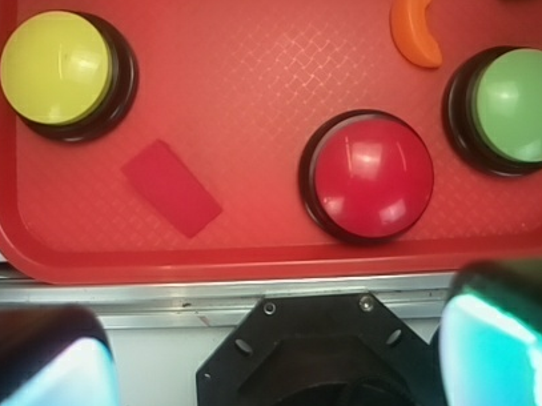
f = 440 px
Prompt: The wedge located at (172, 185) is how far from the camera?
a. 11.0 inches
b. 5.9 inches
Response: a.

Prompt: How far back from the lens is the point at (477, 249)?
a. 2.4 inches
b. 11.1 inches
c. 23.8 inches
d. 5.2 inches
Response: b.

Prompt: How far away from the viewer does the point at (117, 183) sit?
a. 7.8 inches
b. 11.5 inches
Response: b.

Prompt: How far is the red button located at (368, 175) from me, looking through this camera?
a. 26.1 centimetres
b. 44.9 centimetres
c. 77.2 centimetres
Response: a.

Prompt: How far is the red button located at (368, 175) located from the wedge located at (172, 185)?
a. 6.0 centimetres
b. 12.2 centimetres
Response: b.

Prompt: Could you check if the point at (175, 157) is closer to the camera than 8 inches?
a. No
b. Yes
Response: a.

